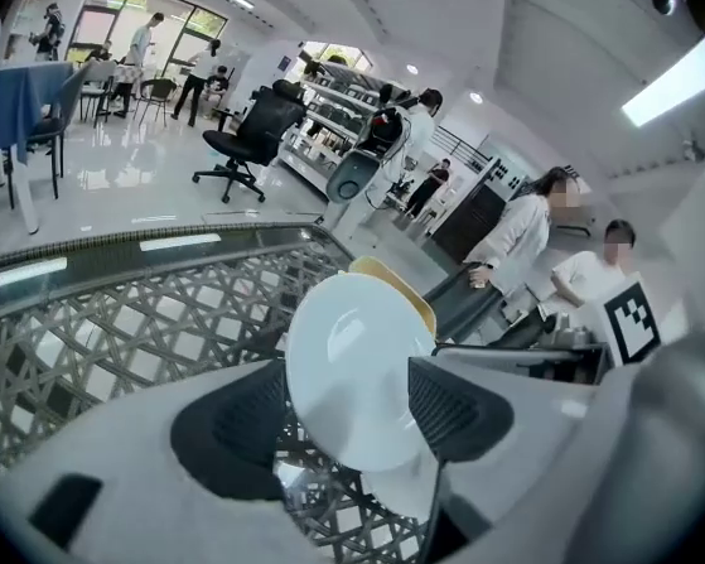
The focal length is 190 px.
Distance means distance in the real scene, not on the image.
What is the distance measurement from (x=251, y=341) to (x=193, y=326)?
0.189 ft

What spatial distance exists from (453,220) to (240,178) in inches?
176.90

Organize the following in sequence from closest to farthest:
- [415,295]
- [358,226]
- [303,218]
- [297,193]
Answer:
[415,295] → [303,218] → [297,193] → [358,226]

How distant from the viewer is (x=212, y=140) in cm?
98.2

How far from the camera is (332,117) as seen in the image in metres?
2.17

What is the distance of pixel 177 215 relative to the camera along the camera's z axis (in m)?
0.94

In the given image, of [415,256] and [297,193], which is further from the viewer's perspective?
[415,256]

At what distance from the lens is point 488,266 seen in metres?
0.94

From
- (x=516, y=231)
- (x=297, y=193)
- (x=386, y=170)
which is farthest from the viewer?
(x=297, y=193)

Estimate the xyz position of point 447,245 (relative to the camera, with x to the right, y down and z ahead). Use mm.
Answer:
(2259, -848, 4225)

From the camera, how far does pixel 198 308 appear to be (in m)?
0.16

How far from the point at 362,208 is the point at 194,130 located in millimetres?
3103

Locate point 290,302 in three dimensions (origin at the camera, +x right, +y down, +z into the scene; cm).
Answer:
(-7.9, 2.6, 23.7)

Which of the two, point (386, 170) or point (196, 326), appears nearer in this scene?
point (196, 326)

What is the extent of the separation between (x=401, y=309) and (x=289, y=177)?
2993 millimetres

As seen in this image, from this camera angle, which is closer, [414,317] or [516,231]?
[414,317]

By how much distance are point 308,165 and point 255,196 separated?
1915 mm

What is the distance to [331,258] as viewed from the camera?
0.36 m

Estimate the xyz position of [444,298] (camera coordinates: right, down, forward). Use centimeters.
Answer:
(56.9, 10.7, 111.8)

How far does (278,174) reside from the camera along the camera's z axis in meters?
2.34

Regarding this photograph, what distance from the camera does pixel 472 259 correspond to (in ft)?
3.44

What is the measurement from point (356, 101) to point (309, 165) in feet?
4.88

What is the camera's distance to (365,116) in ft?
7.29
